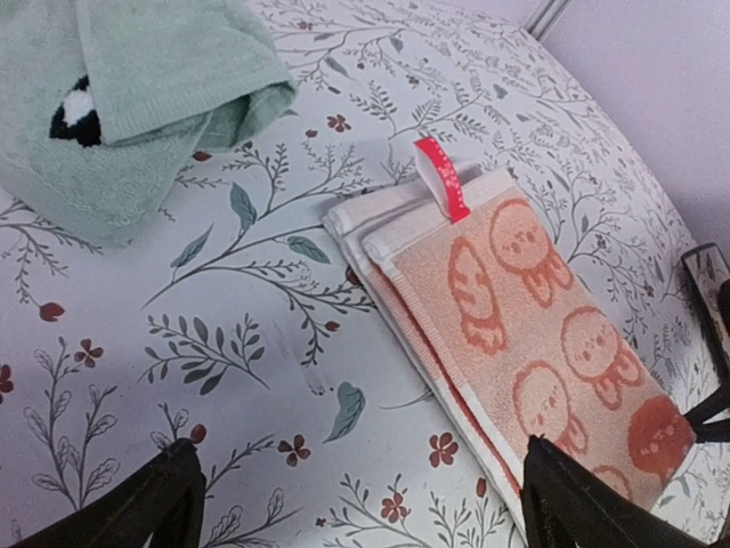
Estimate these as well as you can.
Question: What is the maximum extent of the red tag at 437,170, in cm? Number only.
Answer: 5

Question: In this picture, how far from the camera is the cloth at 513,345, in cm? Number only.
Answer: 19

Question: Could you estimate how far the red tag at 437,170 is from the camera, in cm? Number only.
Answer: 19

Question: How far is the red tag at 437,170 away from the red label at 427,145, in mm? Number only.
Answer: 16

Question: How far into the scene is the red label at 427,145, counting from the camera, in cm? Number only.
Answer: 20

